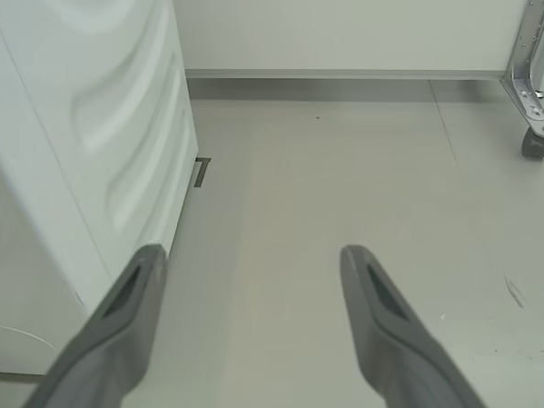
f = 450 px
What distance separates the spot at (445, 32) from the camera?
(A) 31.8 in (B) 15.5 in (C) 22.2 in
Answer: A
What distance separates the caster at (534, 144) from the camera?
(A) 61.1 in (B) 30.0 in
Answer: B
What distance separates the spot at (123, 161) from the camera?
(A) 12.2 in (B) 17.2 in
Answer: B
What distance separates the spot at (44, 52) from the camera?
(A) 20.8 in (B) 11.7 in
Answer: B
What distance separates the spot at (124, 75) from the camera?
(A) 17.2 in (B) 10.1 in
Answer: A
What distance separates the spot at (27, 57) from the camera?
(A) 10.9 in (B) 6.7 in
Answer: A
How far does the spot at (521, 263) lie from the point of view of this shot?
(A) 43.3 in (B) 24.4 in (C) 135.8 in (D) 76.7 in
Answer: B
